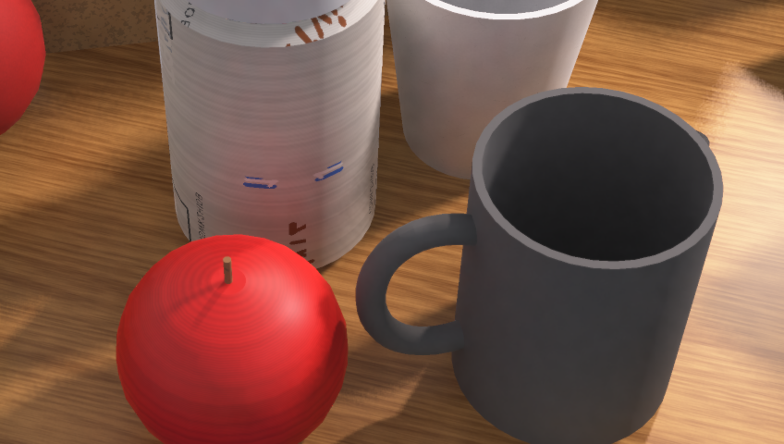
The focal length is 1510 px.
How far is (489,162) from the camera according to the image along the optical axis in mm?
489

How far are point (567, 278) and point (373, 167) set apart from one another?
0.123 m

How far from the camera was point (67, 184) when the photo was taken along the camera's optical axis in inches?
23.06

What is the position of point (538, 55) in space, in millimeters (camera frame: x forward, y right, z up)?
(539, 52, 59)

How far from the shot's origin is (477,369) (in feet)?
1.665

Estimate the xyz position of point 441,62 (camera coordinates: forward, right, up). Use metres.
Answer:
(0.544, 0.018, 0.057)

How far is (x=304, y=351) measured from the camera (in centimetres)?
46.6

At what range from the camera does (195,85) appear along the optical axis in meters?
0.492

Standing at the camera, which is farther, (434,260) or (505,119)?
(434,260)

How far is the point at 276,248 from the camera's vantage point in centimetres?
48.6

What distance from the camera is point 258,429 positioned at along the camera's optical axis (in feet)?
1.527

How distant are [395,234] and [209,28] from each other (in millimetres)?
86

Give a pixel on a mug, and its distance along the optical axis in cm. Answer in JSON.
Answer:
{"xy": [545, 306], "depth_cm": 46.1}

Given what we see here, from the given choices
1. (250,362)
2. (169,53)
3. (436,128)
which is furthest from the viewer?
(436,128)

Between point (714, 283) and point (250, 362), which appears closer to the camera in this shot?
point (250, 362)

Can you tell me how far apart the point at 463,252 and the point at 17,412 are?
0.162 metres

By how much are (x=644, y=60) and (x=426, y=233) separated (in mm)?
217

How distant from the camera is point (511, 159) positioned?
0.503m
